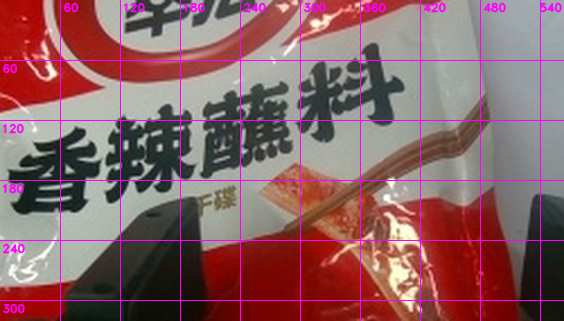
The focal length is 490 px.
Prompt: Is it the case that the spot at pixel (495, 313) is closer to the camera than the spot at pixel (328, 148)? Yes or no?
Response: yes

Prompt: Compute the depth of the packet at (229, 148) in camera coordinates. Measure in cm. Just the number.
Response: 13

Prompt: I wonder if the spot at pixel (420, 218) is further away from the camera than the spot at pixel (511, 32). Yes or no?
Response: no

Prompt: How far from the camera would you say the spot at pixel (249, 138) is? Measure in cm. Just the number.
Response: 13

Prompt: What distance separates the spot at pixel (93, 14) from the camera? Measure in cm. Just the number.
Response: 16

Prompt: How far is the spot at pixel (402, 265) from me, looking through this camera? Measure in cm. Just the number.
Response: 10

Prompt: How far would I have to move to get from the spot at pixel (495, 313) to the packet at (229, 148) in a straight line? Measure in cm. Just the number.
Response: 8

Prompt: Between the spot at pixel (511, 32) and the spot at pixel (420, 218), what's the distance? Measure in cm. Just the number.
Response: 6

